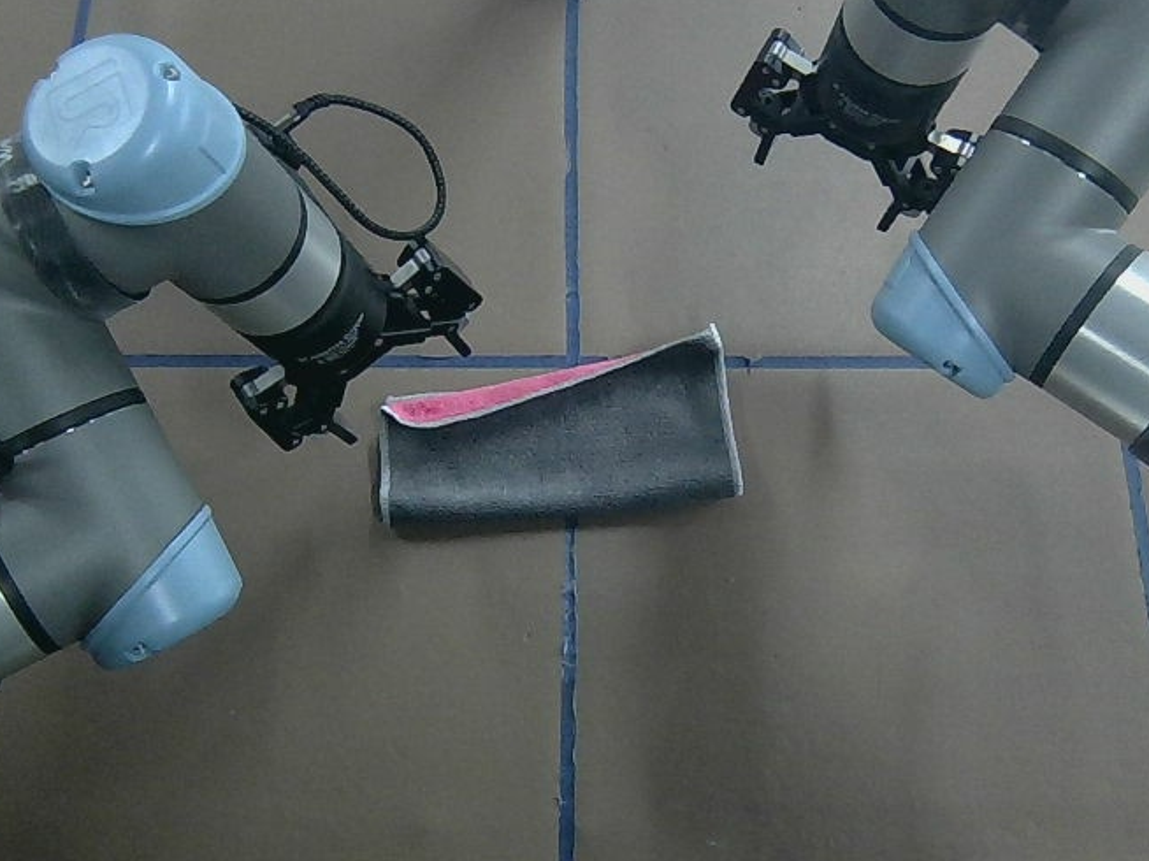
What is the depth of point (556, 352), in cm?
89.9
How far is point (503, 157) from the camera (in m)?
0.965
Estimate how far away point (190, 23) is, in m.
1.001
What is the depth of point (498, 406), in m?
0.866
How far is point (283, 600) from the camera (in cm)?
83.1
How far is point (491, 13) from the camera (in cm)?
101.4
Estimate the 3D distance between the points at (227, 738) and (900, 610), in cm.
45.3
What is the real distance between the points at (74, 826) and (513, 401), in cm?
39.8
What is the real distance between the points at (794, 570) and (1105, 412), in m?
0.318
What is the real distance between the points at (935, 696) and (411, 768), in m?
0.347
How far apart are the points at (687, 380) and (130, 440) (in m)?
0.442
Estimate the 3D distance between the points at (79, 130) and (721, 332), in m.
0.505
